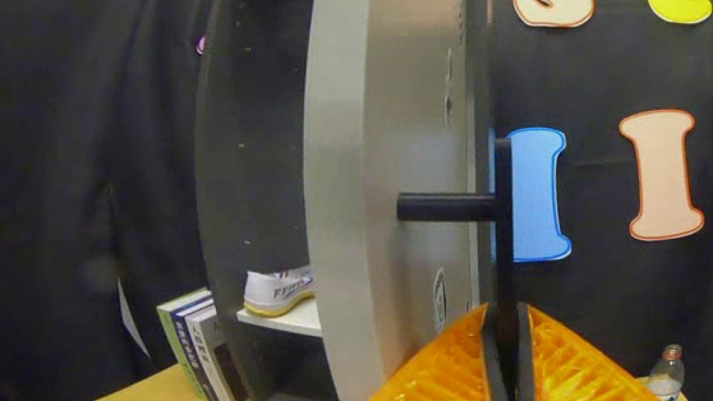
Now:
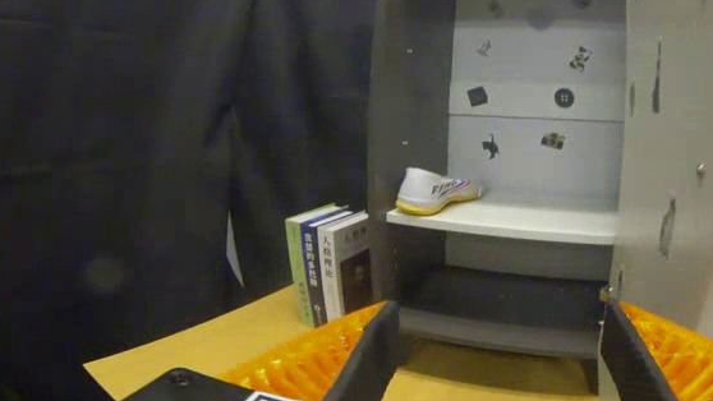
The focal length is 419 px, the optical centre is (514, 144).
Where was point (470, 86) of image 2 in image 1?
hidden
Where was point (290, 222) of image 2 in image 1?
[161, 310]
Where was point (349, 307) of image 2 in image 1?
[232, 388]
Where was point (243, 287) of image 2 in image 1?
[149, 358]
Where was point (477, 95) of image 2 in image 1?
hidden
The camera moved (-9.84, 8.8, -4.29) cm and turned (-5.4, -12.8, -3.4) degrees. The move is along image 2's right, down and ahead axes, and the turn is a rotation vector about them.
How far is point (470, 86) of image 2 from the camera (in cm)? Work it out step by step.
In image 1: hidden, so can't triangulate
Depth ≈ 80.8 cm
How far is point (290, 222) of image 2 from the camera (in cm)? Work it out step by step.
In image 1: (161, 310)
Lens distortion: too large to triangulate
Depth ≈ 62.2 cm
